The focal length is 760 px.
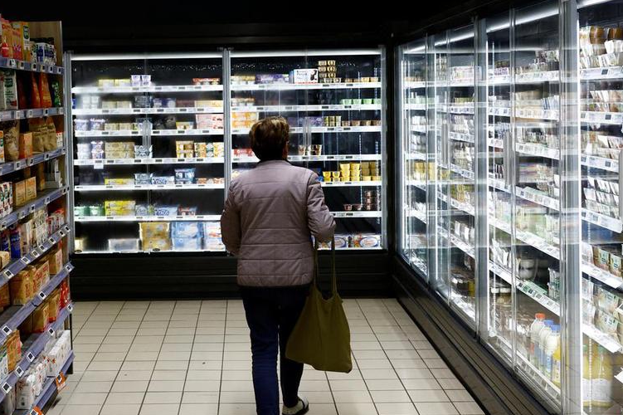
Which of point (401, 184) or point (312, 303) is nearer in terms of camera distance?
point (312, 303)

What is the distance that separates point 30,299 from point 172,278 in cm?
298

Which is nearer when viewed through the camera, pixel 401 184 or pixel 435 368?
pixel 435 368

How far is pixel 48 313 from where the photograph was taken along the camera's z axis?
4545mm

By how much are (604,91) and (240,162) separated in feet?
15.0

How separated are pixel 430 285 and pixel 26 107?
3.29 m

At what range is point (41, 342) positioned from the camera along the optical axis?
4.32m

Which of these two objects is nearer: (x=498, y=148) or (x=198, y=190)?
(x=498, y=148)

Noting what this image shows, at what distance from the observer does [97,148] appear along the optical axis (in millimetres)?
7198

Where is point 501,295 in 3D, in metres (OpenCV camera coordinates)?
(1.13, 0.53, 4.63)

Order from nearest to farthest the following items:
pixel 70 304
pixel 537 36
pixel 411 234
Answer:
1. pixel 537 36
2. pixel 70 304
3. pixel 411 234

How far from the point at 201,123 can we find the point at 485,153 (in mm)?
3407

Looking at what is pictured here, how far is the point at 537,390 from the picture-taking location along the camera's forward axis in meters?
3.77

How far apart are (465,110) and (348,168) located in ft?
7.87

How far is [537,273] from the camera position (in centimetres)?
417

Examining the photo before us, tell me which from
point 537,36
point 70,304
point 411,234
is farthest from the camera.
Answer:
point 411,234

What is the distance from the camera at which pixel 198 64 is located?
727cm

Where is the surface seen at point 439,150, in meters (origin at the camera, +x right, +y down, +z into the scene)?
(0.96, -0.43, 5.77)

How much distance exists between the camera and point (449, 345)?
5165 millimetres

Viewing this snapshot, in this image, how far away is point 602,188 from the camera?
321 centimetres

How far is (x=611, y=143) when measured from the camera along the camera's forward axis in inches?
122

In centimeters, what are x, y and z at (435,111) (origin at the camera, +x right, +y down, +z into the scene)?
(94, -73, 579)

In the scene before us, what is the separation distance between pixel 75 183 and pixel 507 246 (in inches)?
178
